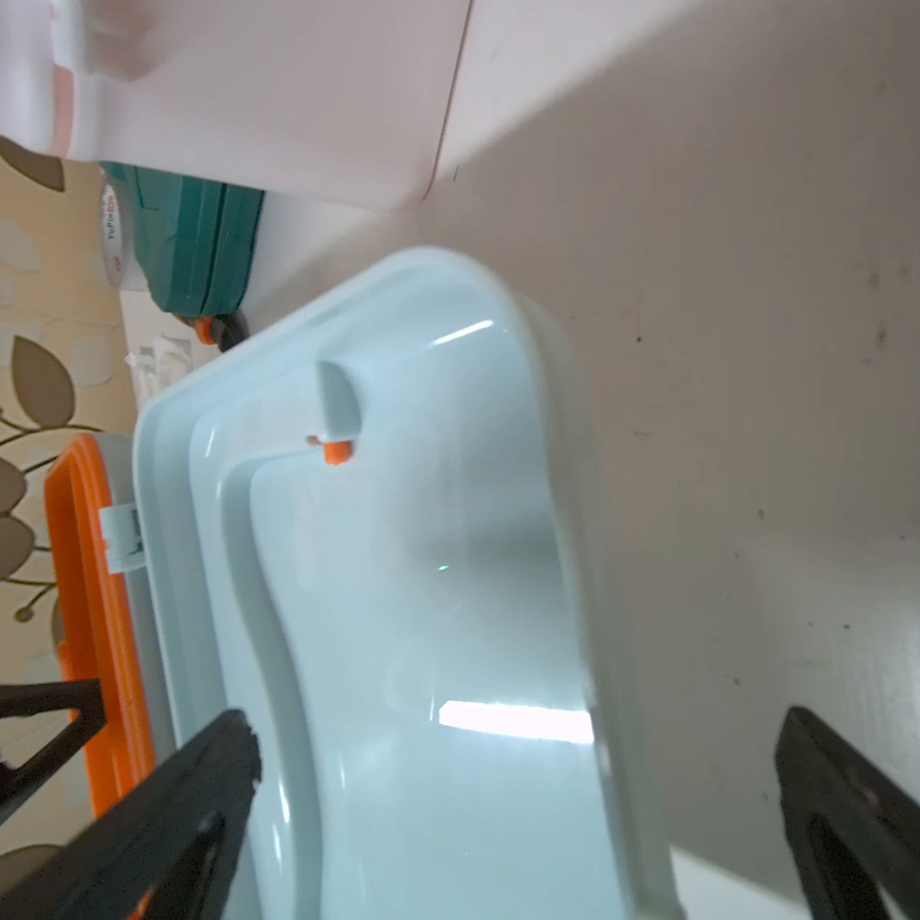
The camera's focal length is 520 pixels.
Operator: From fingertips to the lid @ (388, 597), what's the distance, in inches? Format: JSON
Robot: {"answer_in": 2.6}
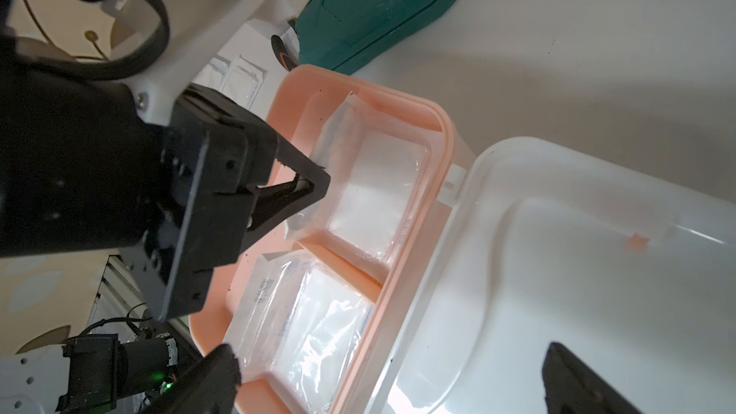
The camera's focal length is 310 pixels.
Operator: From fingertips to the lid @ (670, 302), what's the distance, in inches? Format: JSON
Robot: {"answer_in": 8.6}
